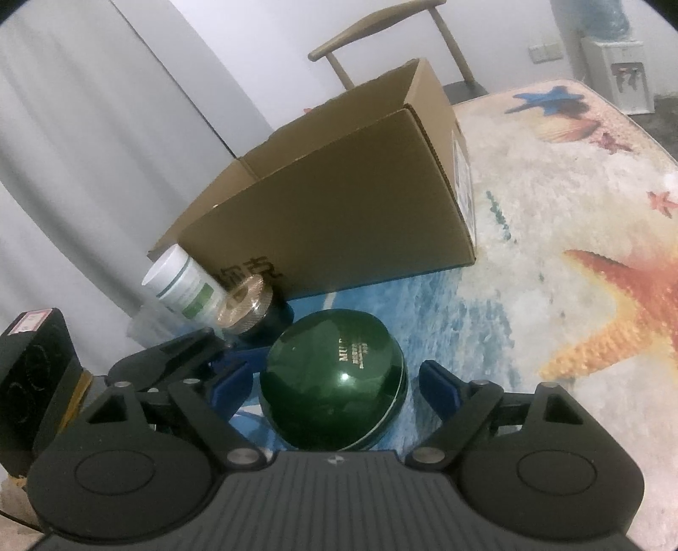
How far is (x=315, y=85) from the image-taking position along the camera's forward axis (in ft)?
4.55

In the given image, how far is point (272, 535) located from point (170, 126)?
58.51 inches

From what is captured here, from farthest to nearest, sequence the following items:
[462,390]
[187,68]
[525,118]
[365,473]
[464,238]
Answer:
[187,68] > [525,118] > [464,238] > [462,390] > [365,473]

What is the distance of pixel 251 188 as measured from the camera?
18.9 centimetres

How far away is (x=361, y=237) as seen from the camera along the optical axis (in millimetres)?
200

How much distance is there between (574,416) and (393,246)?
15.2 cm

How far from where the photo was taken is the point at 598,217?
0.15 m

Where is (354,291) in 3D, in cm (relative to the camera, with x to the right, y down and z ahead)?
(1.2, 0.2, 24.1)

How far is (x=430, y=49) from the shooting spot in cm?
113.4

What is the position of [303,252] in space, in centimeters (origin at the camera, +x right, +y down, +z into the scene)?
(-2.6, -2.6, 22.5)

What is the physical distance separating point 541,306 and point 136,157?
1.37 meters

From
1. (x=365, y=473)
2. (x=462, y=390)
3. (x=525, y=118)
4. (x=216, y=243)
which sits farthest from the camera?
(x=525, y=118)

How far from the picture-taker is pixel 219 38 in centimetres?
93.0

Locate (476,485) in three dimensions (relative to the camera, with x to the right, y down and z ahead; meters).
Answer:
(0.025, 0.036, 0.045)

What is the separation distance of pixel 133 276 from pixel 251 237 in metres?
0.94

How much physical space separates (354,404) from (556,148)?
0.915ft

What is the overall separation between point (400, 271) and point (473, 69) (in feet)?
5.00

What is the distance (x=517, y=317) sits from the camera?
15.1cm

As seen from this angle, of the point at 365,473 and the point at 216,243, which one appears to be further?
the point at 216,243

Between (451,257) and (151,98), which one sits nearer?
(451,257)

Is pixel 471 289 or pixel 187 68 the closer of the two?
pixel 471 289

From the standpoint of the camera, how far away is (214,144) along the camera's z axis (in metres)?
1.27

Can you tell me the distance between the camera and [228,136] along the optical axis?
49.14 inches
